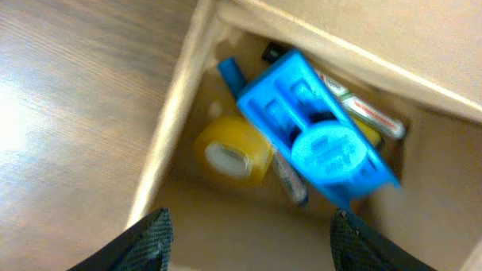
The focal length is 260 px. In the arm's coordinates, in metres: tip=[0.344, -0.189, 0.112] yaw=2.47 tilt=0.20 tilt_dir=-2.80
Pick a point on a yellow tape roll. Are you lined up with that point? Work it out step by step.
Yellow tape roll: pixel (233, 151)
Going straight down, the gripper lands at: (240, 141)
Offset right in the picture ≈ -0.005 m
Offset up in the picture ≈ -0.009 m
Picture right, in the arm's axes = (cos(yaw), sin(yaw)) = (cos(2.47), sin(2.47)) = (-0.783, 0.622)
Picture up, in the arm's axes = (-sin(yaw), cos(yaw)) = (-0.622, -0.783)
Move = offset right × picture right + offset up × picture up = -0.005 × (-0.783, 0.622) + (-0.009) × (-0.622, -0.783) = (0.010, 0.004) m
New position = tip + move = (0.344, -0.189) + (0.010, 0.004) = (0.354, -0.185) m
Length of the move = √(0.010² + 0.004²) = 0.011 m
Lined up (within 0.02 m)? 0.011 < 0.02, so yes
